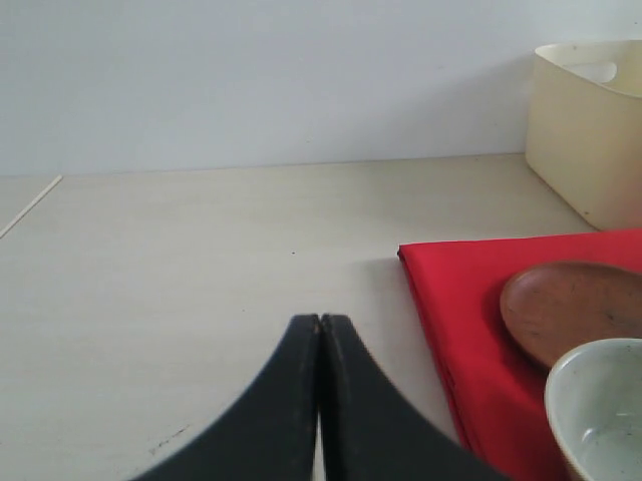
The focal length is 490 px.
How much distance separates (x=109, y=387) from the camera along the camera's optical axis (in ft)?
1.16

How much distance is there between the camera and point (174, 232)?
1.762ft

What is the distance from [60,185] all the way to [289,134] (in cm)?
30.9

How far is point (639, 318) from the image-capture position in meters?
0.35

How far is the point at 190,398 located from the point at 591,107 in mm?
438

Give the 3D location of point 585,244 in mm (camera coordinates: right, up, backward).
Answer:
(237, -23, -444)

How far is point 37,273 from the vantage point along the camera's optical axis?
0.48 m

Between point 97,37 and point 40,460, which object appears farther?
point 97,37

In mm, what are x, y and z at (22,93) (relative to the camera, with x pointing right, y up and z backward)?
(-369, 155, -620)

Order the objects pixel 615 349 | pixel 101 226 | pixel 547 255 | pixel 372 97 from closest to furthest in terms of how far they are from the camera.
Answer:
pixel 615 349, pixel 547 255, pixel 101 226, pixel 372 97

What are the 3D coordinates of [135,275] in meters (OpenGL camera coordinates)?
(-0.174, -0.054, -0.471)

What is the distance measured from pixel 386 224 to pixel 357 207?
0.05 metres

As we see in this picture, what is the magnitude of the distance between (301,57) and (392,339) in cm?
37.7

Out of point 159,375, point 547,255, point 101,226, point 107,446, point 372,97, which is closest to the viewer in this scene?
point 107,446

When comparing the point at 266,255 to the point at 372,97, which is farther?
the point at 372,97

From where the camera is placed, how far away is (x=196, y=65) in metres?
0.61

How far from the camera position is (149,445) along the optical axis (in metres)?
0.31

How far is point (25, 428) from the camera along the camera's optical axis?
0.33 m

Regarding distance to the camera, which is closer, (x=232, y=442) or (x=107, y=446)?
(x=232, y=442)

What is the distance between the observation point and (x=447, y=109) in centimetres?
64.7

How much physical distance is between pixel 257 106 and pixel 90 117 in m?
0.21

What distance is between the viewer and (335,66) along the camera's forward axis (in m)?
0.61

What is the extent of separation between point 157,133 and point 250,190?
0.15 m
